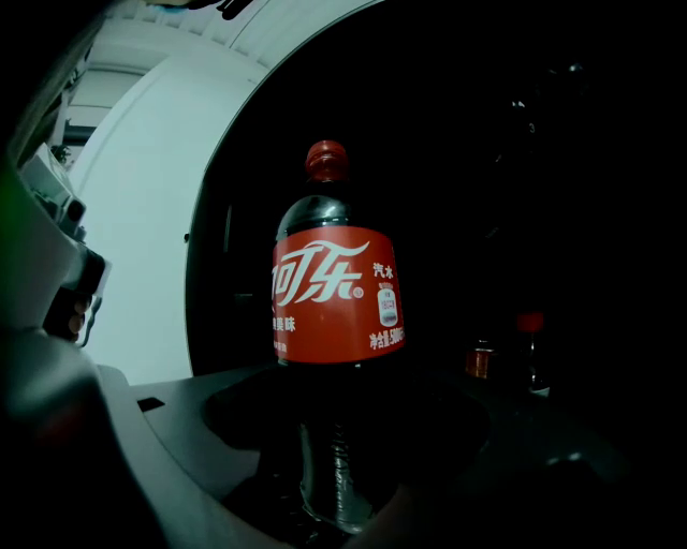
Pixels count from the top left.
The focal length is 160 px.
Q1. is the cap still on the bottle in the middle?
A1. yes, it's on

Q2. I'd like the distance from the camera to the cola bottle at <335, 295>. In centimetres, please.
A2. 8.2cm

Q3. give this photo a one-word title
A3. cola

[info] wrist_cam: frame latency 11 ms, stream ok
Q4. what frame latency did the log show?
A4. 11 ms

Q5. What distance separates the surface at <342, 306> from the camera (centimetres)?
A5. 8.2cm

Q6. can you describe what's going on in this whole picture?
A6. a plastic bottle of cola with a red label and white chinese writing stands upright in the middle of a dark scene. a pale wall and ceiling show at the upper left, and most of the right side is nearly black. a couple of dim items, one with a red top, sit in the shadows behind it on the right.

